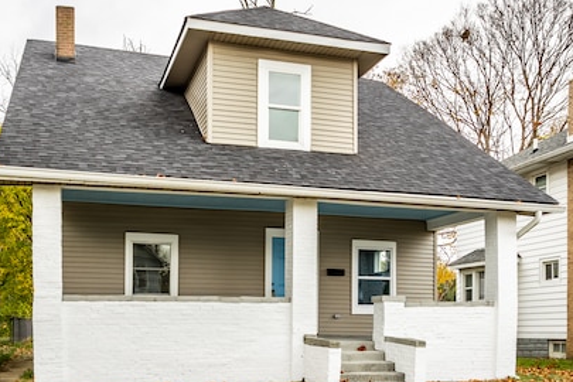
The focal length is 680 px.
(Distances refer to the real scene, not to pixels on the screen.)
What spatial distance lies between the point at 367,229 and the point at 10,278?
14.6 m

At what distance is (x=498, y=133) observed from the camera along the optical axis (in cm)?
2826

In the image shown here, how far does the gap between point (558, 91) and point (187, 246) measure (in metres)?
20.0

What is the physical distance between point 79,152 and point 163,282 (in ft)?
10.6

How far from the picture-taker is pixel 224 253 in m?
12.4

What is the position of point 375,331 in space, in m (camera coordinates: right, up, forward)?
(1.46, -2.31, 11.24)

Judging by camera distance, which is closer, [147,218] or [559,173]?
[147,218]

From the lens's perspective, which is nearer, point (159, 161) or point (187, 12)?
point (159, 161)

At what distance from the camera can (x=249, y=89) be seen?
38.3 ft

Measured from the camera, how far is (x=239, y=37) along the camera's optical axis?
11.4m

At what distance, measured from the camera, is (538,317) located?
19.0m

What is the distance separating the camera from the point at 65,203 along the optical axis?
11.6 meters

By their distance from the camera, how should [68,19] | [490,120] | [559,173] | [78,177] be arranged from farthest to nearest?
[490,120]
[559,173]
[68,19]
[78,177]

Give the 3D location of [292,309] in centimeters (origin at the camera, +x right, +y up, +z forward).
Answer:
(8, -180, 1037)

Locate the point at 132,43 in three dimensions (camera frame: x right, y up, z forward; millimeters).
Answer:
(-6469, 6196, 28318)

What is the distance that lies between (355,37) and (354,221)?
3593 mm

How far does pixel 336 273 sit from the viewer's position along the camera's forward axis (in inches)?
524

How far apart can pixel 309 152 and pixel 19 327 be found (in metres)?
19.0

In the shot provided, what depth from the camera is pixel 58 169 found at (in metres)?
9.13

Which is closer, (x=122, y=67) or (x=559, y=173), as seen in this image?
(x=122, y=67)

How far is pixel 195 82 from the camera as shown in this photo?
41.0 feet

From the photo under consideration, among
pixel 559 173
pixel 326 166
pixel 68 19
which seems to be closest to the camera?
pixel 326 166

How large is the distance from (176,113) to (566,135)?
39.2 ft
